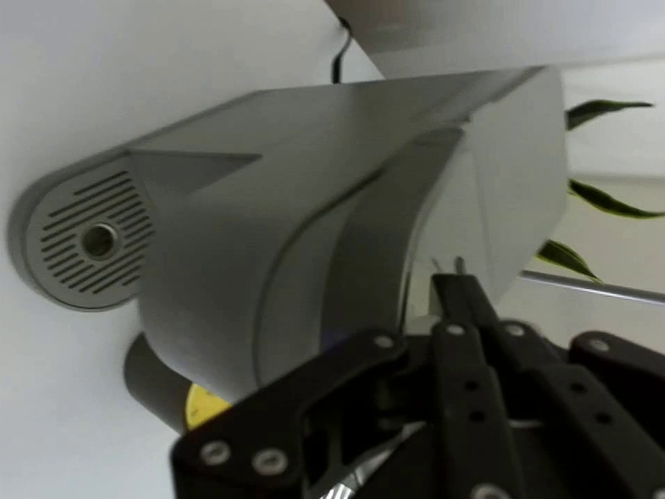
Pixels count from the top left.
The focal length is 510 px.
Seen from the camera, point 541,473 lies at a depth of 8.2 cm.
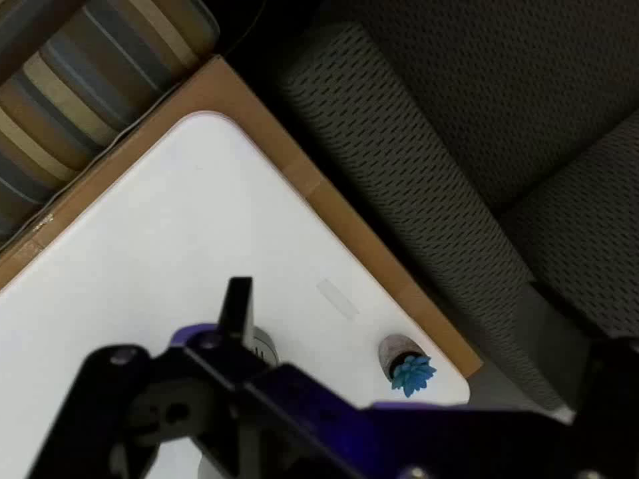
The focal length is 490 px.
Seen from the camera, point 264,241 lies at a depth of 60.7 cm.
